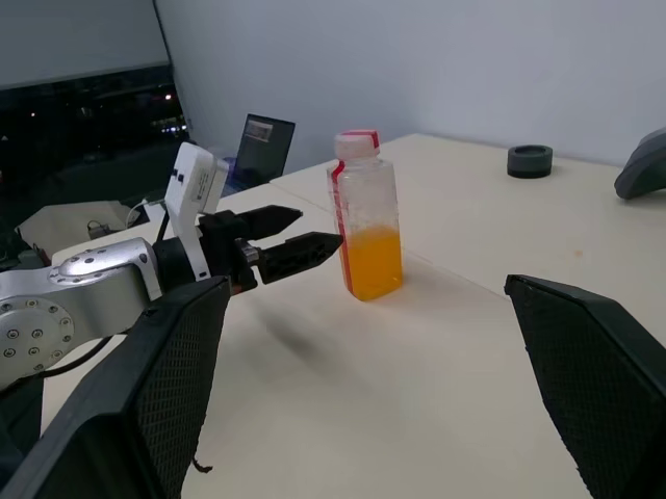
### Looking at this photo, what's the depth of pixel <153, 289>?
28.6 centimeters.

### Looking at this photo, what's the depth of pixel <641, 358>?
6.2 centimeters.

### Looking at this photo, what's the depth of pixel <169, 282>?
29.4 centimeters.

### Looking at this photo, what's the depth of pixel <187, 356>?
7.3 centimeters.

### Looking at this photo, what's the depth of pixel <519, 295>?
9.6 centimeters.

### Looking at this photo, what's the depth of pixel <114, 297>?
26.8 centimeters.

